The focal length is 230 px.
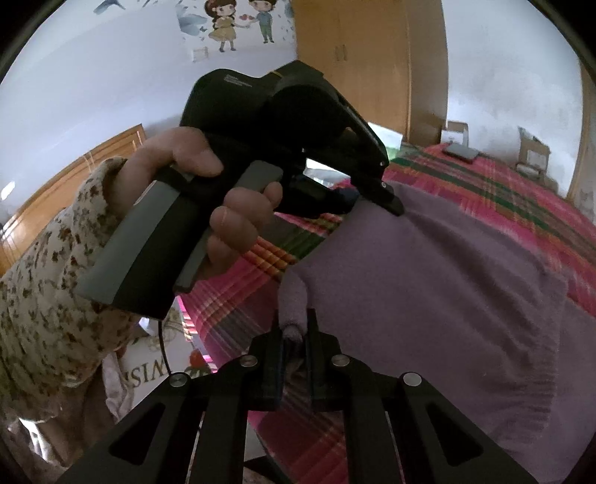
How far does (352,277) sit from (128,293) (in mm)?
129

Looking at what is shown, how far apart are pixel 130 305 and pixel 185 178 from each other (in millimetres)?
63

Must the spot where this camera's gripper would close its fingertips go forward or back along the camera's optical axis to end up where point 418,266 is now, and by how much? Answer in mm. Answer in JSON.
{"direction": "forward", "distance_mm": 23}

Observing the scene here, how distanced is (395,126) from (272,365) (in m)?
1.198

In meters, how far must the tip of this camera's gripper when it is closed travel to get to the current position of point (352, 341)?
0.034

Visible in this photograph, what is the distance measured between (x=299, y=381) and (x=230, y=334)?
0.064 meters

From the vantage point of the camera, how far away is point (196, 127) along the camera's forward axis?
3.87 inches

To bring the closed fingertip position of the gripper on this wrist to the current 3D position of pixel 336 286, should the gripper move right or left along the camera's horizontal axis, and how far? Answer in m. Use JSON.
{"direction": "right", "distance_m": 0.024}

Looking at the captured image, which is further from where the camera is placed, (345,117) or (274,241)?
(274,241)

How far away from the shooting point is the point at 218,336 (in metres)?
0.160

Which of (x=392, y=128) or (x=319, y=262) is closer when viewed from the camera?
(x=319, y=262)

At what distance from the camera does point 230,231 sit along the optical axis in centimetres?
10.0

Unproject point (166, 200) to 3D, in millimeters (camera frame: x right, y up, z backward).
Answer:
(-59, 24, -89)

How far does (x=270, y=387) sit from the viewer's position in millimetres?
68

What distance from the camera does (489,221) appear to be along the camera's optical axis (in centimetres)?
22.2

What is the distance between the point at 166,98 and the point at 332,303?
1.359 metres

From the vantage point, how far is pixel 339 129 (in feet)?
0.368

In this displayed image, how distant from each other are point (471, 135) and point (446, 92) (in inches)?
12.32

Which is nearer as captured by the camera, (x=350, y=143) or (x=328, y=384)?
(x=328, y=384)

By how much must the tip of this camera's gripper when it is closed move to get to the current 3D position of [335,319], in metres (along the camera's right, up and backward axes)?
(0.022, -0.002, -0.003)

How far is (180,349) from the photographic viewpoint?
1.498 ft

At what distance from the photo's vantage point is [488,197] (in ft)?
0.864

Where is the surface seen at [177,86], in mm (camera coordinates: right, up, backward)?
(-654, 920, -869)

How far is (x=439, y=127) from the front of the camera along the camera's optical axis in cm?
106.2

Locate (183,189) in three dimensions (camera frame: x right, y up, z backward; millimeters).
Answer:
(-52, 30, -94)

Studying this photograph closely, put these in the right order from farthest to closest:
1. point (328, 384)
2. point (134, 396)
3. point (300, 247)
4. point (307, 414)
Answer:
1. point (134, 396)
2. point (300, 247)
3. point (307, 414)
4. point (328, 384)

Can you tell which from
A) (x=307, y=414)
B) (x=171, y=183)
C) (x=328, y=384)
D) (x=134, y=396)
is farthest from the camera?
(x=134, y=396)
